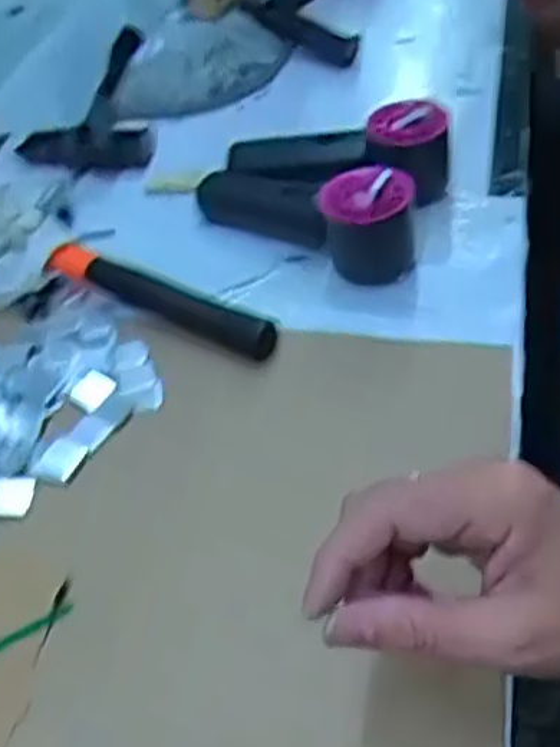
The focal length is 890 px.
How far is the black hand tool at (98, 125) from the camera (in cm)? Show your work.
Opposite edges: (138, 31), (23, 159)
Real size across the line of sight: about 13.4 cm
Size in the image = sqrt((138 - 23)^2 + (159 - 31)^2) = 172 px
Distance from the camera = focal length * real size / size in the image = 890 * 13.4 / 172 = 69.3 cm
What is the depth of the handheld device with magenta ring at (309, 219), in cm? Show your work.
Opposite edges: (197, 202), (414, 202)
Real size across the line of sight: about 14.2 cm
Size in the image = 414 - 197 = 217 px
Distance from the camera = focal length * real size / size in the image = 890 * 14.2 / 217 = 58.2 cm
